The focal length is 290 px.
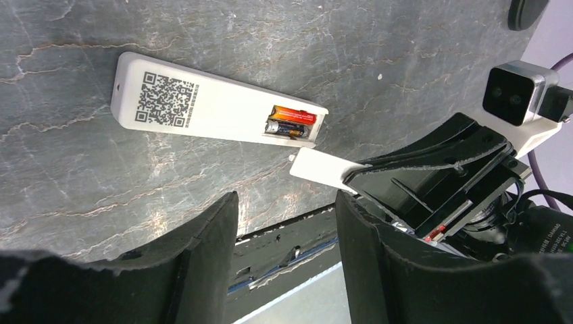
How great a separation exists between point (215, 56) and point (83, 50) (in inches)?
2.66

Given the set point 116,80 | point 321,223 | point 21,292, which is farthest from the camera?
point 321,223

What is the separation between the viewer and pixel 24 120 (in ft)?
0.44

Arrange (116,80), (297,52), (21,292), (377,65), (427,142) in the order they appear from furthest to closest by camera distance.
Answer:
1. (377,65)
2. (427,142)
3. (297,52)
4. (116,80)
5. (21,292)

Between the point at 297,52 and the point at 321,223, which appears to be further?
the point at 321,223

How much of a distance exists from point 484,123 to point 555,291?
26.9cm

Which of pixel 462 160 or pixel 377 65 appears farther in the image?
pixel 377 65

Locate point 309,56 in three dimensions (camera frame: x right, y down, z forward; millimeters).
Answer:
(14, -81, 223)

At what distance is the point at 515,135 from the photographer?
0.23 metres

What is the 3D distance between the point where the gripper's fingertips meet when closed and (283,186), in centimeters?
12.5

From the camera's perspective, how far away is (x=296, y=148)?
26.2 cm

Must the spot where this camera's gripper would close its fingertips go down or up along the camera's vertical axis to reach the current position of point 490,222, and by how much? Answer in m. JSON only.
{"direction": "down", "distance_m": 0.035}

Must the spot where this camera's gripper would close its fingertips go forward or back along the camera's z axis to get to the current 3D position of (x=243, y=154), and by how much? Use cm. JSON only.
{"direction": "forward", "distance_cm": 7.7}

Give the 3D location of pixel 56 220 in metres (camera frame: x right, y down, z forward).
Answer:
(-0.131, 0.033, 0.161)

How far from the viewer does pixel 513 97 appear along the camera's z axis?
0.23 m

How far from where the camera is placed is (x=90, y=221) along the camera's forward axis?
0.17m

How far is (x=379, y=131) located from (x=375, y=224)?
0.26 m

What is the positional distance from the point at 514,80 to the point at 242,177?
22.7 centimetres

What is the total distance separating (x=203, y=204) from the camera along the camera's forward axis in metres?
0.22

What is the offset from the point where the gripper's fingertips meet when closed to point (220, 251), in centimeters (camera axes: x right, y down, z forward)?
(-2.4, 1.4, -3.9)

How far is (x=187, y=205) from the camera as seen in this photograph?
21.4cm

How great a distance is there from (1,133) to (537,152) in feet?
2.70

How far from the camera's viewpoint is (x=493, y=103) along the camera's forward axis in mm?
249

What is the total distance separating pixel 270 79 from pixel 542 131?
215 millimetres

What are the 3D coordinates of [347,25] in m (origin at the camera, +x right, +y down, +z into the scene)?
(0.046, -0.111, 0.234)

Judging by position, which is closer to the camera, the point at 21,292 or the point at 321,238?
the point at 21,292

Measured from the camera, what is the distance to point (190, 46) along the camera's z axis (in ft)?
0.54
